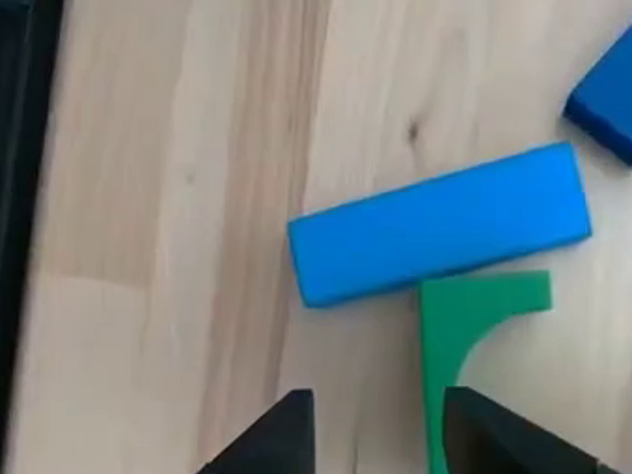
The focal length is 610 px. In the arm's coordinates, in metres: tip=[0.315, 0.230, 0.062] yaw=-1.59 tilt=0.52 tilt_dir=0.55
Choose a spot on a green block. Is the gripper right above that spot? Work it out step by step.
Green block: at (468, 303)
Spot straight below the gripper: (418, 399)
Error right in the image ≈ 0.016 m
Error up in the image ≈ 0.024 m
Image right, in the arm's axes = (cos(yaw), sin(yaw)) = (cos(-1.59), sin(-1.59)) = (-0.019, -1.000)
Image up, in the arm's axes = (-sin(yaw), cos(yaw)) = (1.000, -0.019)
Move = error right × image right + error up × image up = 0.016 × (-0.019, -1.000) + 0.024 × (1.000, -0.019) = (0.024, -0.016) m
Goal = tip + move = (0.315, 0.230) + (0.024, -0.016) = (0.339, 0.214) m
Distance to move = √(0.024² + (-0.016)²) = 0.029 m
Lined up (within 0.02 m)? 0.029 ≥ 0.02, so no
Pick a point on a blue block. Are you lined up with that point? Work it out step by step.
Blue block: at (493, 213)
Spot straight below the gripper: (418, 399)
Error right in the image ≈ 0.021 m
Error up in the image ≈ 0.047 m
Image right, in the arm's axes = (cos(yaw), sin(yaw)) = (cos(-1.59), sin(-1.59)) = (-0.019, -1.000)
Image up, in the arm's axes = (-sin(yaw), cos(yaw)) = (1.000, -0.019)
Move = error right × image right + error up × image up = 0.021 × (-0.019, -1.000) + 0.047 × (1.000, -0.019) = (0.047, -0.022) m
Goal = tip + move = (0.315, 0.230) + (0.047, -0.022) = (0.362, 0.208) m
Distance to move = √(0.047² + (-0.022)²) = 0.052 m
Lined up (within 0.02 m)? 0.052 ≥ 0.02, so no
